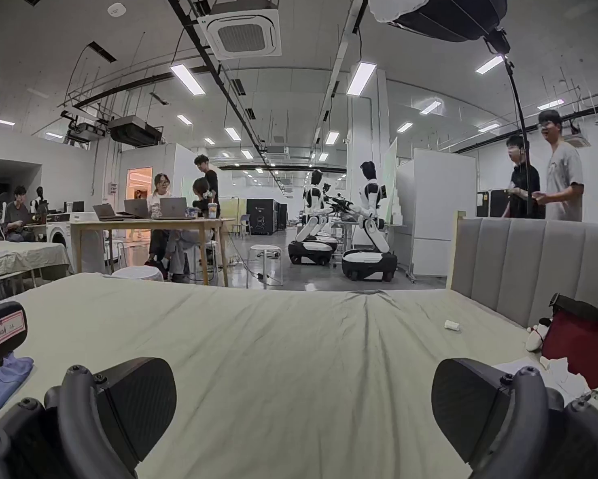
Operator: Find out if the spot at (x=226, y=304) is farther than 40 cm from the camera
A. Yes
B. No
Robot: A
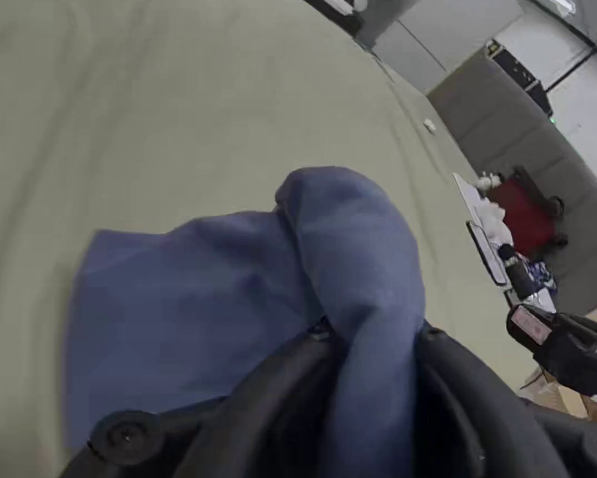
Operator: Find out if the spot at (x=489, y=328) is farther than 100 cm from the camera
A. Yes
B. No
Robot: B
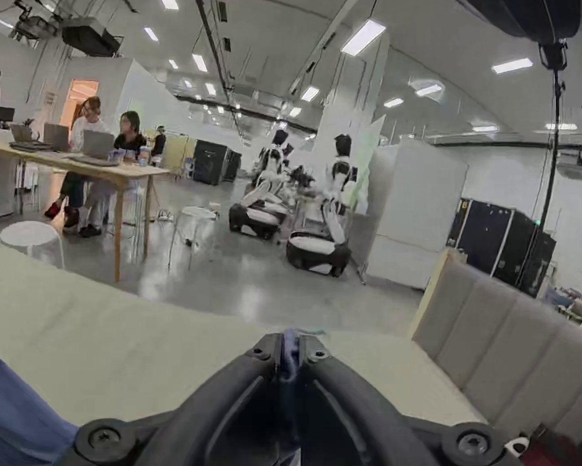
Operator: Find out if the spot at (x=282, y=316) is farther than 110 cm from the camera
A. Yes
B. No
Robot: A
